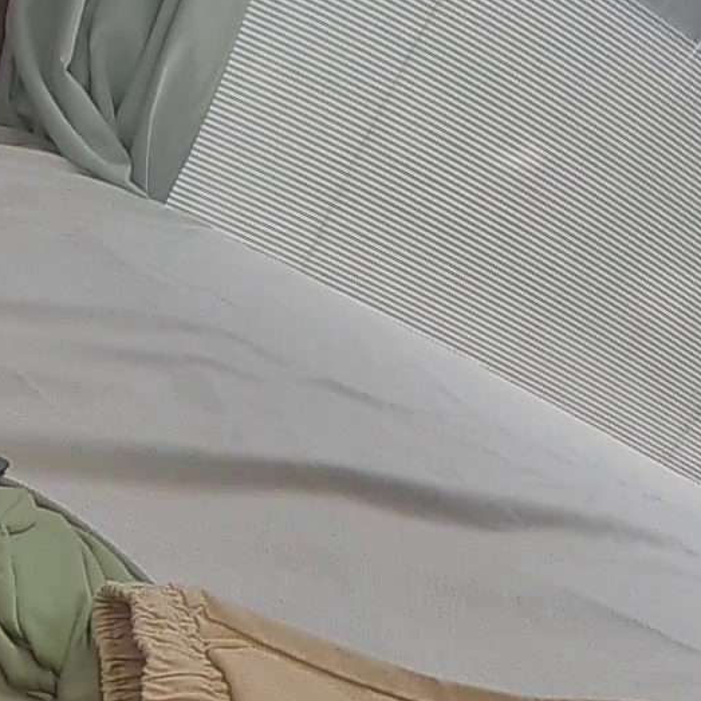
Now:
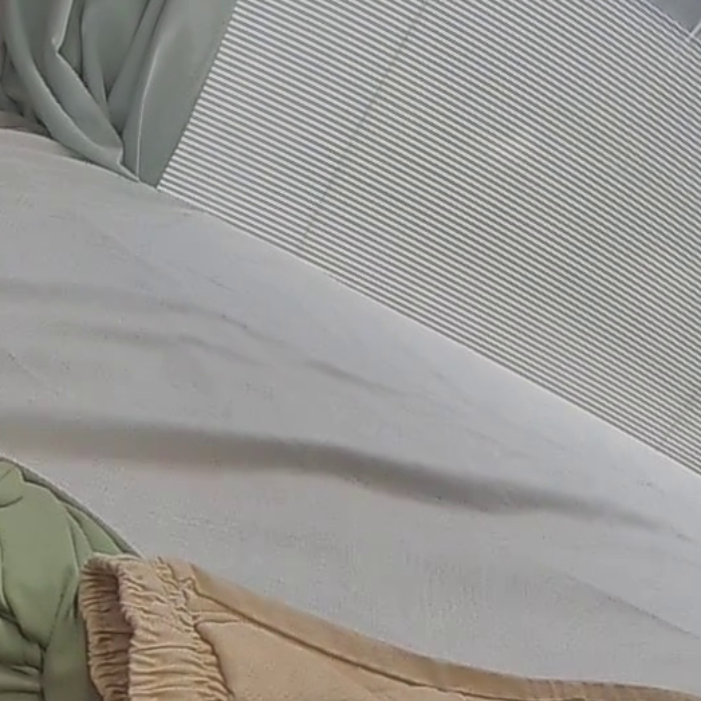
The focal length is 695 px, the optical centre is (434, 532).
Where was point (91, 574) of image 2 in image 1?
[104, 601]
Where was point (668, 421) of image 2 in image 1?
[674, 434]
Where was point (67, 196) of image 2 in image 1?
[76, 214]
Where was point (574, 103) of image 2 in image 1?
[579, 118]
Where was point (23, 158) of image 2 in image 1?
[32, 176]
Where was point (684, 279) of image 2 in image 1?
[690, 292]
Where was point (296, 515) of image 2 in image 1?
[304, 536]
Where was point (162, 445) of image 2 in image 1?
[172, 467]
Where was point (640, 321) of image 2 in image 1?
[646, 334]
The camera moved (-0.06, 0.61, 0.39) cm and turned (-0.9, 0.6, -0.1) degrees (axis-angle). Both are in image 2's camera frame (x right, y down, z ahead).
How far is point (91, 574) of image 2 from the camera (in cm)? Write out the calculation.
In image 1: (104, 601)
Lens distortion: too large to triangulate
Depth: about 21.1 cm
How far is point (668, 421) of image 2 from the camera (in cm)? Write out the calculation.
In image 1: (674, 434)
Lens distortion: too large to triangulate
Depth: about 138.3 cm
